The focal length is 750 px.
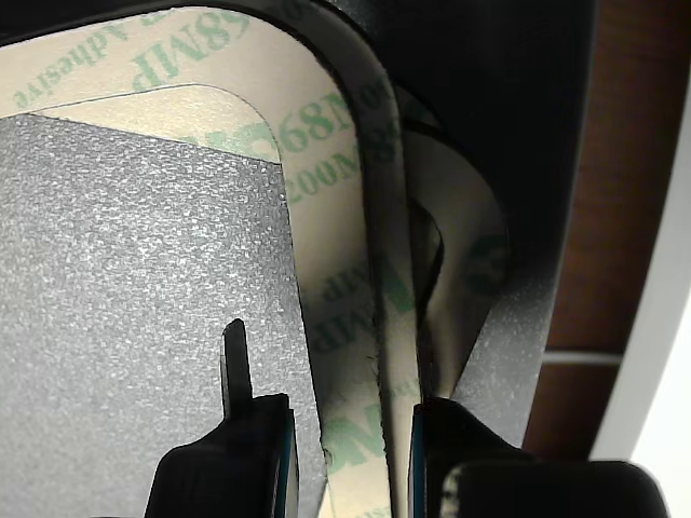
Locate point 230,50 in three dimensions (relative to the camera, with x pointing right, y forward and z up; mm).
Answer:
(-16, 89, 29)

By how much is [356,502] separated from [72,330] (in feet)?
0.221

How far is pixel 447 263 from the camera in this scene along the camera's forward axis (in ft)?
0.395

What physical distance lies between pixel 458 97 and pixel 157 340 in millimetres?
75

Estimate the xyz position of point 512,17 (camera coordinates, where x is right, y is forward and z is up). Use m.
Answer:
(0.025, 0.111, 0.042)

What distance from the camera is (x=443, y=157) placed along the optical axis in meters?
0.111

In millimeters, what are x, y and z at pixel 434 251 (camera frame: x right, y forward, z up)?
(13, 123, 4)

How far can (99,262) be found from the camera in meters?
0.135

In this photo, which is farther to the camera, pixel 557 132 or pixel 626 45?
pixel 626 45

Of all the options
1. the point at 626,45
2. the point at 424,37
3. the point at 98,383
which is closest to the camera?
the point at 424,37

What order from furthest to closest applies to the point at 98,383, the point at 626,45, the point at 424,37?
the point at 626,45 → the point at 98,383 → the point at 424,37

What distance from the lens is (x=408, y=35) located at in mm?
113

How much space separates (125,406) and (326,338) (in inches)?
2.55

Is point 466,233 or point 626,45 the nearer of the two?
point 466,233

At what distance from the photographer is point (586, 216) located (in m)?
0.432

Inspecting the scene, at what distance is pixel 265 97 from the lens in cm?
9.3

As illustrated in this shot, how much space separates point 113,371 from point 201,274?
0.033m

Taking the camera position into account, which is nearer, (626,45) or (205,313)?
(205,313)

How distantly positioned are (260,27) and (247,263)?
2.23 inches

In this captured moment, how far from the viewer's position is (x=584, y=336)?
479 millimetres

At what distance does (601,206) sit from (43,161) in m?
0.368

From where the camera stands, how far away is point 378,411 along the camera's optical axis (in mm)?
121

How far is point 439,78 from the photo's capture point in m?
0.117
